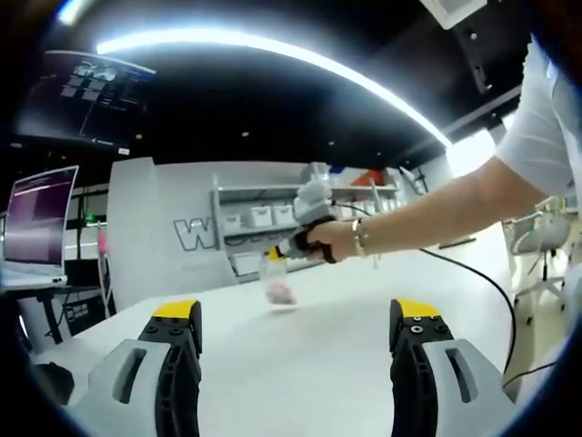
Operator: Which one is more distant from the lens: point (157, 197) or point (367, 310)?
Robot: point (157, 197)
Operator: Order point (416, 90) and point (311, 255) by distance to the camera: which is closest?
Robot: point (311, 255)
Operator: quick check: point (334, 129) or point (184, 232) closer to cam?
Robot: point (184, 232)
Operator: distance camera point (373, 108)
In m, please. Just the number.
Robot: 2.62
Operator: How far apart, point to point, are point (367, 310) and point (334, 129) in m? Just the number.
Robot: 3.25
